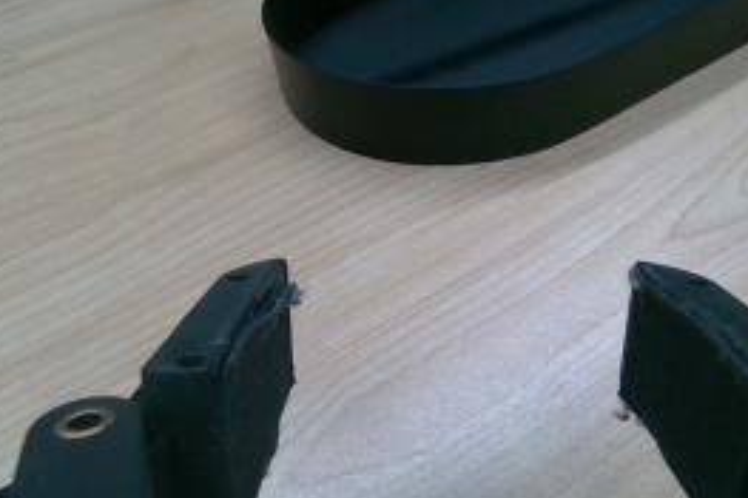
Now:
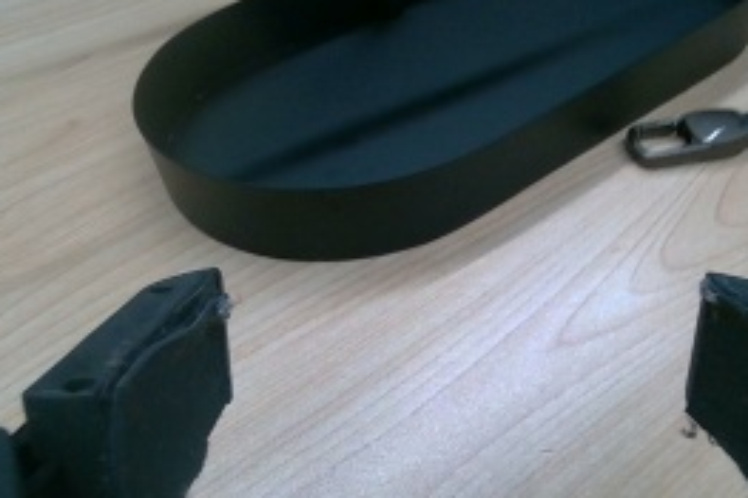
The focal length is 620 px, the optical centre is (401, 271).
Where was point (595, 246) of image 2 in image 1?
[704, 155]
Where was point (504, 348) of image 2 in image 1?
[620, 239]
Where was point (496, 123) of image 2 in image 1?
[598, 49]
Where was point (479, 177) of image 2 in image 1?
[592, 87]
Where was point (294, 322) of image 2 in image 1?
[418, 215]
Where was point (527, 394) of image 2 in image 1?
hidden
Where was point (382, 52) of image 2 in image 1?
out of view
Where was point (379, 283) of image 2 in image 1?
[496, 184]
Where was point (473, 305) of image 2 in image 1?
[587, 203]
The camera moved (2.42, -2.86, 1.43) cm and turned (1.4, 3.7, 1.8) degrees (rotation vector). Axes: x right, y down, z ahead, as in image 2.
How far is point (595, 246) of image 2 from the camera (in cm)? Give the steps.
Same point in image 1: (704, 155)
Lens distortion: small
Corrected for the turn = (704, 155) rotated by (-1.4, -3.7, -1.8) degrees = (651, 165)
Shift in y = 165 - 246 = -81 px
Pixels from centre = 165 - 271 = -106 px
Depth = (focal length · move down - pixels from centre · move ahead) / shift = (620 · (-2.86) - (-106) · 1.43) / (-81) = (-1773.2 - (-151.58)) / (-81) = -1621.62 / (-81) = 20.0 cm
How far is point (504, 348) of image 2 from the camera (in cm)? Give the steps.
Same point in image 1: (620, 239)
Lens distortion: small
Corrected for the turn = (620, 239) rotated by (-1.4, -3.7, -1.8) degrees = (575, 249)
Shift in y = 249 - 348 = -99 px
Pixels from centre = 249 - 271 = -22 px
Depth = (focal length · move down - pixels from centre · move ahead) / shift = (620 · (-2.86) - (-22) · 1.43) / (-99) = (-1773.2 - (-31.46)) / (-99) = -1741.74 / (-99) = 17.6 cm
